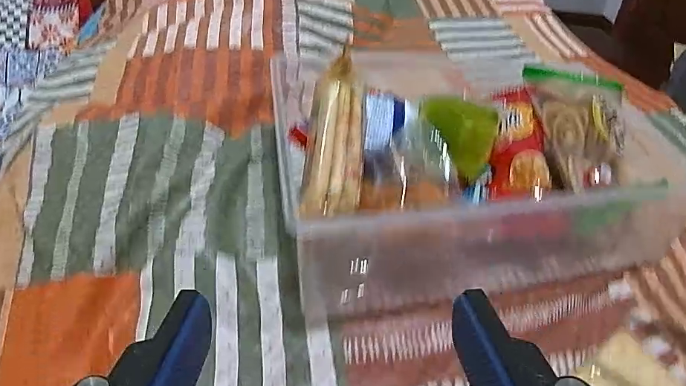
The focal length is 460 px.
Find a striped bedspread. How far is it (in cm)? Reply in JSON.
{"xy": [185, 177], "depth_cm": 27.3}
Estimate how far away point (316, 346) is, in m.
0.219
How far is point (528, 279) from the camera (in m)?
0.237
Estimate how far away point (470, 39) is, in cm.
55.8
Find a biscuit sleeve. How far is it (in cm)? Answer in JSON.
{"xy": [334, 140], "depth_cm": 20.8}
